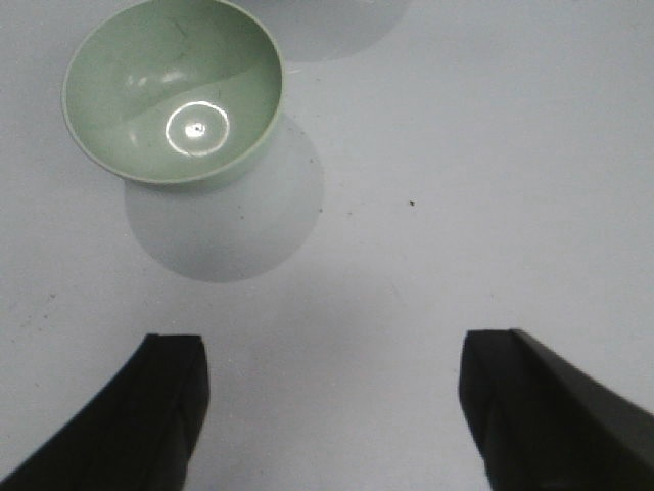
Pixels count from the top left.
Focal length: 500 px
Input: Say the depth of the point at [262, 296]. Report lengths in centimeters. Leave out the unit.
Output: 32.5
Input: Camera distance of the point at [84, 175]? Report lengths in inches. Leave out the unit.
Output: 13.9
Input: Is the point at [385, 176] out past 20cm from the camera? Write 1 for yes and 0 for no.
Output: 1
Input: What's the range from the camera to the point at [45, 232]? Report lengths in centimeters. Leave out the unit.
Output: 33.7
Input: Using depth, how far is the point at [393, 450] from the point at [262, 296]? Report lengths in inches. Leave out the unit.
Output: 4.8
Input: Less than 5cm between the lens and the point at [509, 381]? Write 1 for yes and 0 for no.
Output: 0
